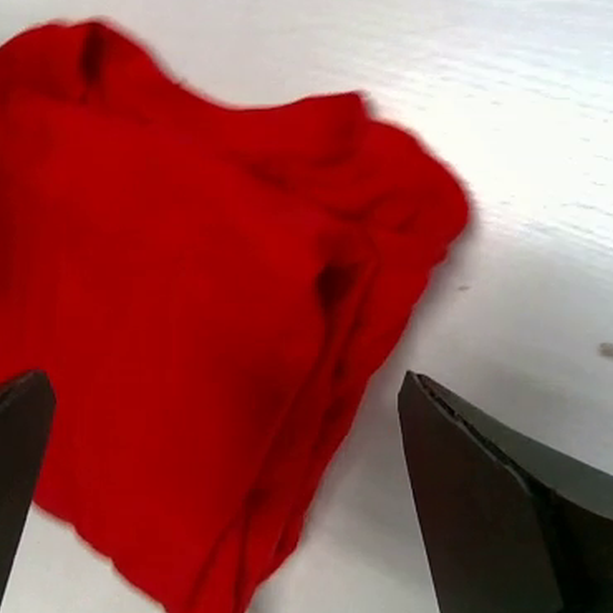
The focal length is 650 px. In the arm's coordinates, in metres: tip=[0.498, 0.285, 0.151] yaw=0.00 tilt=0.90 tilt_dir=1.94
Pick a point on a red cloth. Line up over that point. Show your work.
Red cloth: pixel (209, 269)
Spot straight below the gripper: (353, 340)
Offset right in the picture ≈ -0.060 m
Offset up in the picture ≈ 0.026 m
Picture right, in the arm's axes = (cos(yaw), sin(yaw)) = (cos(0.00), sin(0.00)) = (1.000, 0.000)
Picture up, in the arm's axes = (-sin(yaw), cos(yaw)) = (0.000, 1.000)
Move = offset right × picture right + offset up × picture up = -0.060 × (1.000, 0.000) + 0.026 × (0.000, 1.000) = (-0.060, 0.026) m
Goal = tip + move = (0.498, 0.285) + (-0.060, 0.026) = (0.438, 0.311) m
Distance to move = √((-0.060)² + 0.026²) = 0.065 m
Lined up before moving (within 0.02 m)? 0.065 ≥ 0.02, so no
